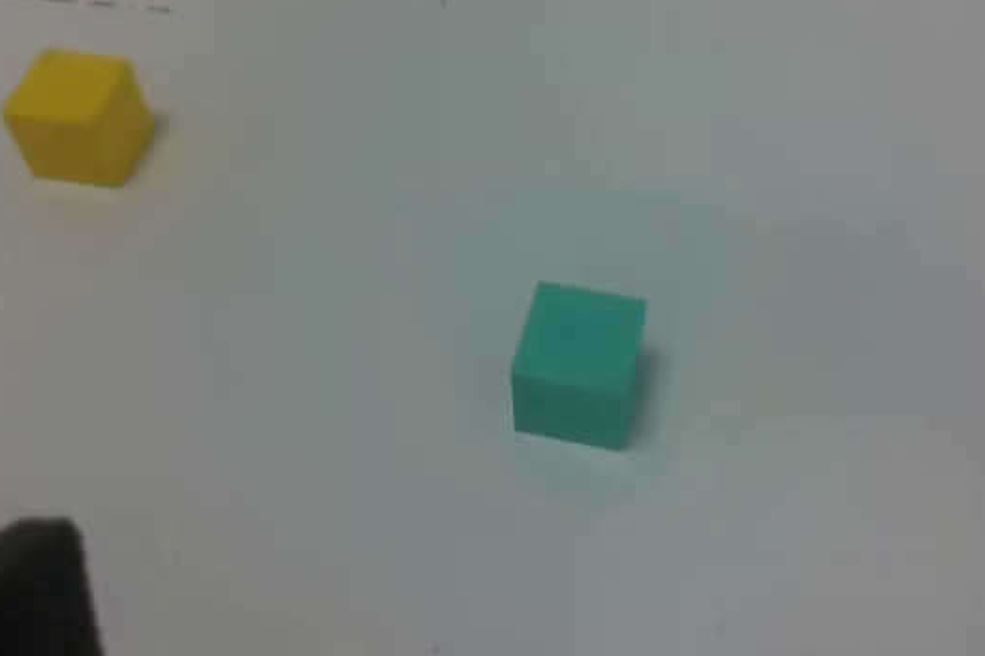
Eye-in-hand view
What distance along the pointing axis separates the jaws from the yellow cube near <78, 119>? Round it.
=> 37 centimeters
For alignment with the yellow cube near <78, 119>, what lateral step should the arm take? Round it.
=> left 17 centimeters
